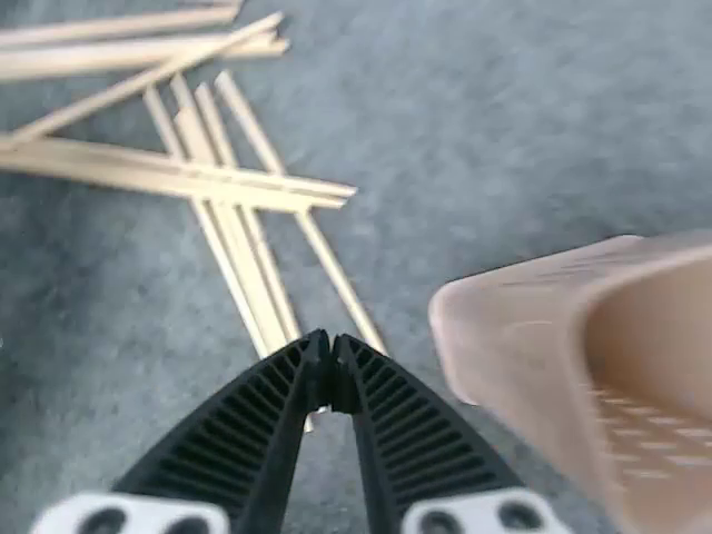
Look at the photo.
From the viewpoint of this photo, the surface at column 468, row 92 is 30 cm away.
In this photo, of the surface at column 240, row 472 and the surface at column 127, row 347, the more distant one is the surface at column 127, row 347.
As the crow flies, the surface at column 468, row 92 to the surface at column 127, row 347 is 24 cm.
